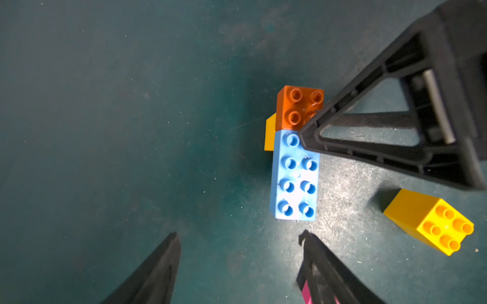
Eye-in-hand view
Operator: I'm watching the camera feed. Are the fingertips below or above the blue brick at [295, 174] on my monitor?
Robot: In the 2D image, the fingertips are below the blue brick at [295, 174].
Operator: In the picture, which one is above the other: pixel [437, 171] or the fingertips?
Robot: In the picture, pixel [437, 171] is above the fingertips.
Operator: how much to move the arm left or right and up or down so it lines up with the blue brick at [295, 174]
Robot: I'd say 4.0 cm to the right and 1.4 cm up.
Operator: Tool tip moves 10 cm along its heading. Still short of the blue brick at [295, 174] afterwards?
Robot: no
